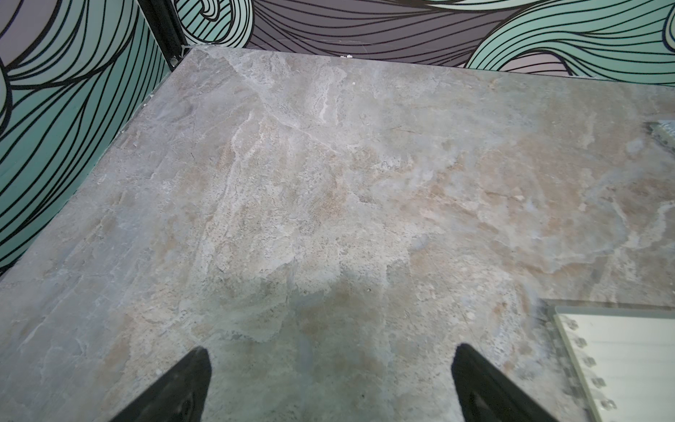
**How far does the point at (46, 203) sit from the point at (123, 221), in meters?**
about 0.084 meters

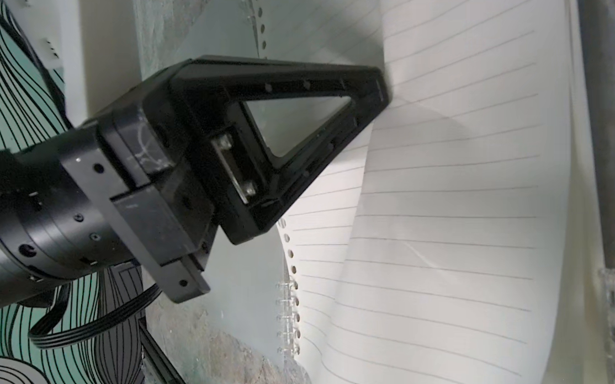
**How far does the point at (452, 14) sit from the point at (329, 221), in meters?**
about 0.109 meters

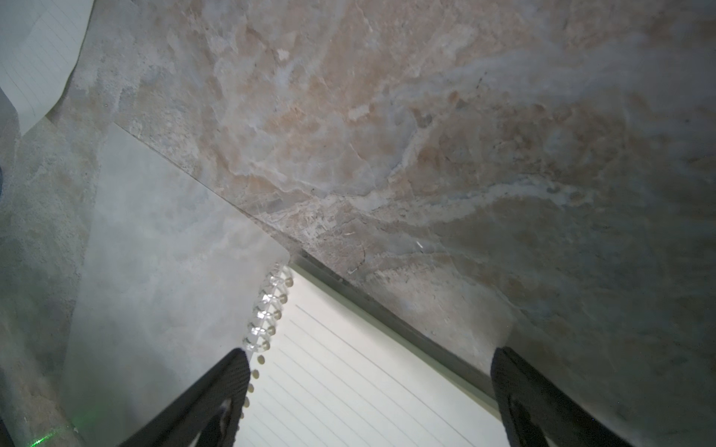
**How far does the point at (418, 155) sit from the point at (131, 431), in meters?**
about 0.281 meters

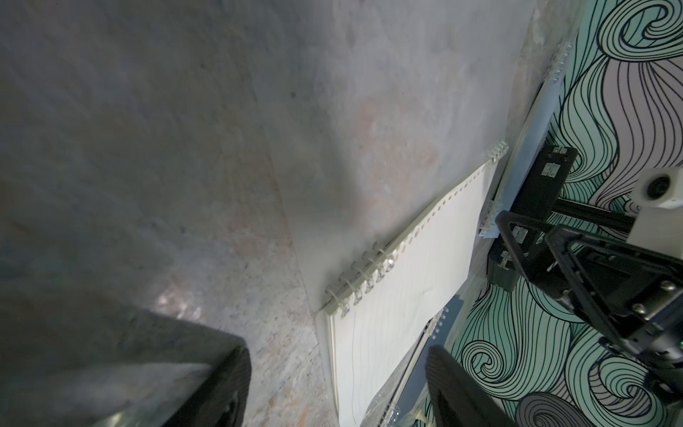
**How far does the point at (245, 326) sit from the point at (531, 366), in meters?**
about 0.827 meters

